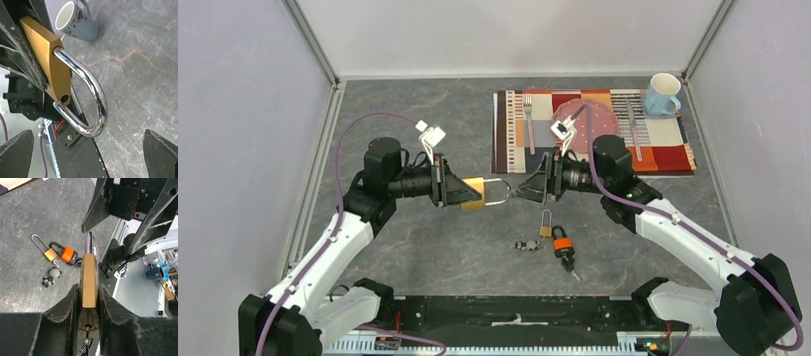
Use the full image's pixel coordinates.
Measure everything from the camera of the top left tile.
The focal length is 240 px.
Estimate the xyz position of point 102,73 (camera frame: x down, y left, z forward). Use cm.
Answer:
(-3.2, -2.9, 52.2)

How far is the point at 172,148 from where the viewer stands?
0.354 ft

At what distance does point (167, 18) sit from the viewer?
17.13 inches

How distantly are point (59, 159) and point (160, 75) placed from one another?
0.287 m

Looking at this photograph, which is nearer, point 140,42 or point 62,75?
point 62,75

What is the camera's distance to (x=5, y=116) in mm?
850

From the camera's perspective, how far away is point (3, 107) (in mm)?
470

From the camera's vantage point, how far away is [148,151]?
0.443 feet

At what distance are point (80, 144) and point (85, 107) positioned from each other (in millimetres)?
82

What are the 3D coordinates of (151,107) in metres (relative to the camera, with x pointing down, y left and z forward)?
(0.031, -0.104, 0.395)

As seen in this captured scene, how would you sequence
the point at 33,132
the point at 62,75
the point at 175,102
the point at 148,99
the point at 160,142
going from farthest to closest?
the point at 33,132 → the point at 148,99 → the point at 175,102 → the point at 62,75 → the point at 160,142

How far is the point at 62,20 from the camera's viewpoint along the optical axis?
21.72 inches

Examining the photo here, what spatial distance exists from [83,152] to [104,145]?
0.055 m

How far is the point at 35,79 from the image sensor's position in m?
0.202

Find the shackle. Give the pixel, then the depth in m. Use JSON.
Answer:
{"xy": [87, 99], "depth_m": 0.530}

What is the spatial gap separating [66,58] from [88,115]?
1.152 feet

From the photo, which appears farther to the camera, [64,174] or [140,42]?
[64,174]

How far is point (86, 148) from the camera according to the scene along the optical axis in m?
0.475
